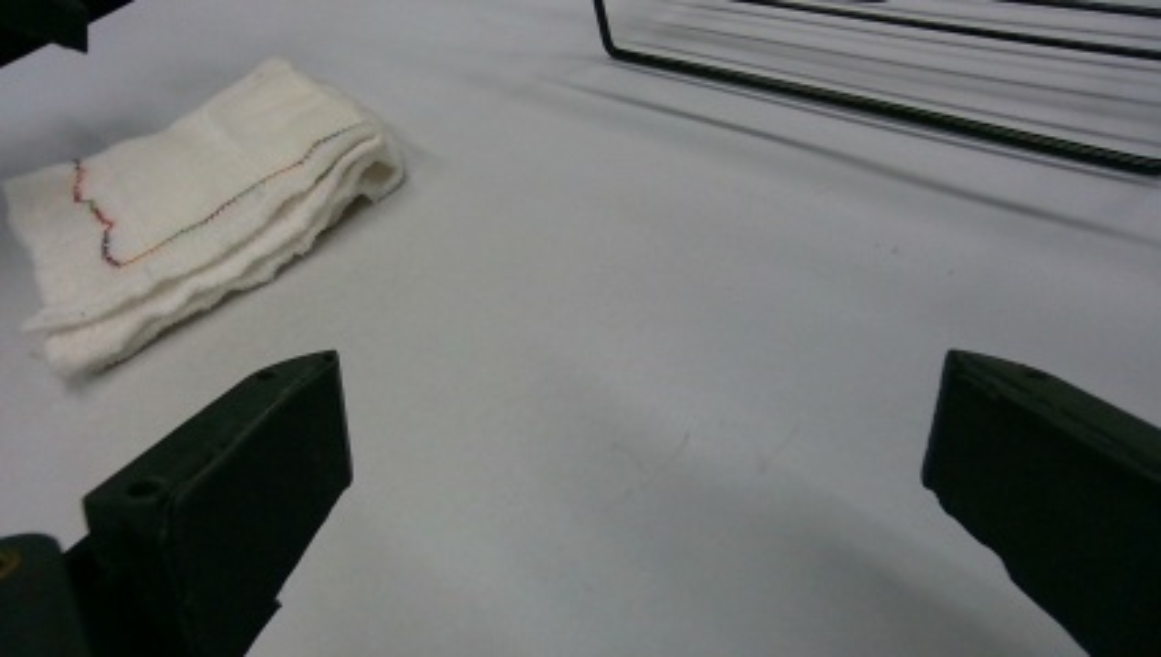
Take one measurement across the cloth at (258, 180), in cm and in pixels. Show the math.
Physical size ≈ 14.5 cm
Endpoints: (38, 283), (381, 124)
Apparent size = √((381 - 38)² + (283 - 124)²) = 378 px
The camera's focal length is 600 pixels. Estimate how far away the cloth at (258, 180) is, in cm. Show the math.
Depth = focal length × physical size / apparent size = 600 × 14.5 / 378 = 23.0 cm
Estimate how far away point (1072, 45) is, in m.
0.20
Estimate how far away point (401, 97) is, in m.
0.28
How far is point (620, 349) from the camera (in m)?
0.16
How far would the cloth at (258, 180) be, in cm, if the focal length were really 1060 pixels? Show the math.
Depth = focal length × physical size / apparent size = 1060 × 14.5 / 378 = 40.7 cm
